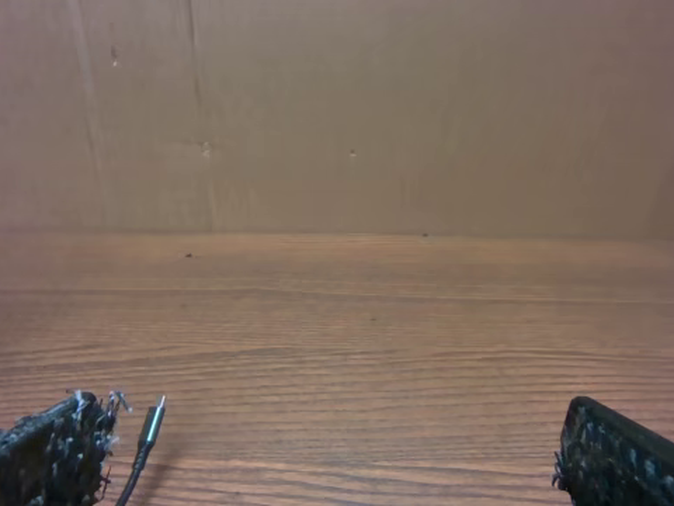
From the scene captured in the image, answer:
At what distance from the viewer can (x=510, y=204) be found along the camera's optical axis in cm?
61.1

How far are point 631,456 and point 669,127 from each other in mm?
644

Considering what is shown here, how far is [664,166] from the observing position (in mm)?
583

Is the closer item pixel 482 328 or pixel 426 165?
pixel 482 328

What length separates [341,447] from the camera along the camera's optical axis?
310mm

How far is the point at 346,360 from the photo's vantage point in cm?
39.1

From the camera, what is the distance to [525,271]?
0.531 m

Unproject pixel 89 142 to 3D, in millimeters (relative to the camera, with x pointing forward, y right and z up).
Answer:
(593, -323, 144)

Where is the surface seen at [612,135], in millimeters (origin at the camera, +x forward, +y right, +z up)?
(570, 351, 149)

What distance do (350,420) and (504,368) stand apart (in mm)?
143

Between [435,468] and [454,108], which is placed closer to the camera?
[435,468]

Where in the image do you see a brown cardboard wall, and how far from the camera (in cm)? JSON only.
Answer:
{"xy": [347, 114], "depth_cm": 56.9}

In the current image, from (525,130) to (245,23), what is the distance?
0.366 metres

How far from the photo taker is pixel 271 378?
37.2 centimetres

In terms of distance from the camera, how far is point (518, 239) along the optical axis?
0.613 metres

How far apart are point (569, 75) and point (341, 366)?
0.444m

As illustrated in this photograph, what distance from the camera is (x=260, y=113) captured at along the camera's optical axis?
0.572m

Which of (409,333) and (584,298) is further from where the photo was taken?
(584,298)
